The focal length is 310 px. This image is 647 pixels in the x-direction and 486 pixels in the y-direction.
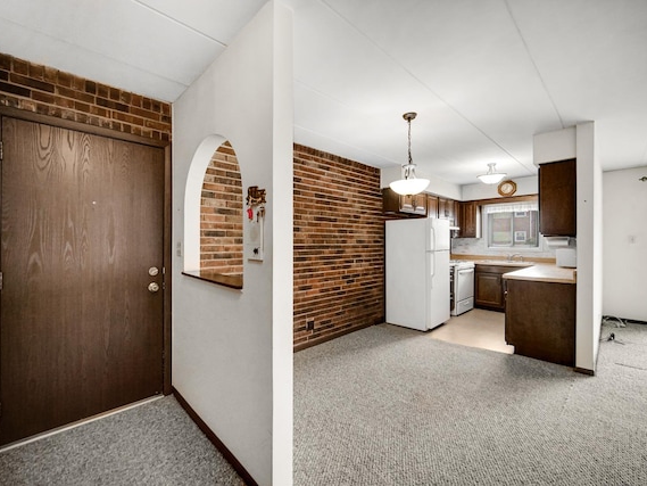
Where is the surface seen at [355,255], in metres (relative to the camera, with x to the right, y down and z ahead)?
(0.45, 0.18, 4.45)

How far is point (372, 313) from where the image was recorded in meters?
4.72

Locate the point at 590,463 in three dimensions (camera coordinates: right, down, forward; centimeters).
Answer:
(155, 128, 185)

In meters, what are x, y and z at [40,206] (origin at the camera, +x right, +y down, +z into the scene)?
(-1.85, -0.24, 1.94)

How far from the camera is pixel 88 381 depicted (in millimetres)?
2124

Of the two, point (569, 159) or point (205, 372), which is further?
point (569, 159)

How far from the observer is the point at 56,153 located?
1986 mm

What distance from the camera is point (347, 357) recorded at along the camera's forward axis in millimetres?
3402

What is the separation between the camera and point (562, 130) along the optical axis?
129 inches

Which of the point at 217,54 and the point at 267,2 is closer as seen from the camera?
the point at 267,2

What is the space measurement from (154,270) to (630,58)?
11.8 ft

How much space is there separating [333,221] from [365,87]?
2.00 m

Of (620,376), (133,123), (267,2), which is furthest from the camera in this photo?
(620,376)

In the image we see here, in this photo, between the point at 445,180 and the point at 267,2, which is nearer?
the point at 267,2

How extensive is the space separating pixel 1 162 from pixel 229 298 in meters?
1.63

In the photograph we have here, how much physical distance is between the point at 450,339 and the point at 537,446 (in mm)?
2145

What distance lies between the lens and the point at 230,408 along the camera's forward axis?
5.86ft

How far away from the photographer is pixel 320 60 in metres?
1.97

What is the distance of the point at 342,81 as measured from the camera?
2.23 meters

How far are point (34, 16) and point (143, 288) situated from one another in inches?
68.3

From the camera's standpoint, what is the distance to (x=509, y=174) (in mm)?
5464

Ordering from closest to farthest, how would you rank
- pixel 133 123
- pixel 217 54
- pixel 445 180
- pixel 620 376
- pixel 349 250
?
1. pixel 217 54
2. pixel 133 123
3. pixel 620 376
4. pixel 349 250
5. pixel 445 180

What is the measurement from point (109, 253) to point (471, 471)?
2717 millimetres
